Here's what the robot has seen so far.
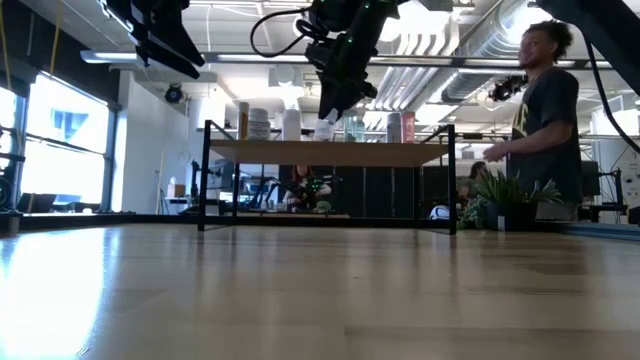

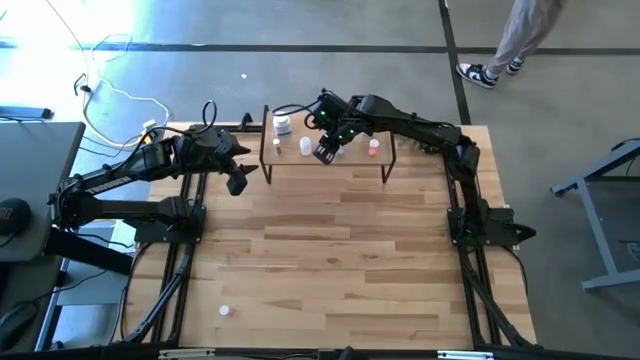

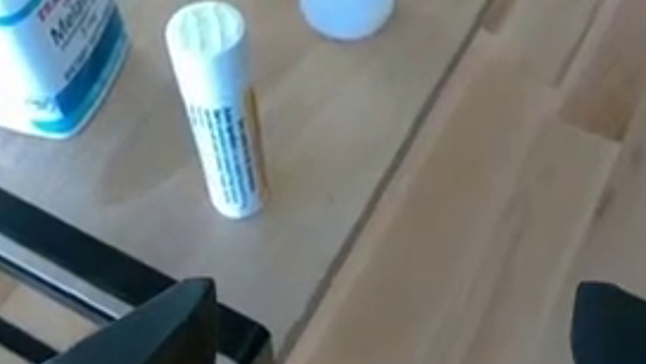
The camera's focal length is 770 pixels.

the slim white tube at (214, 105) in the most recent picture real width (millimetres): 16
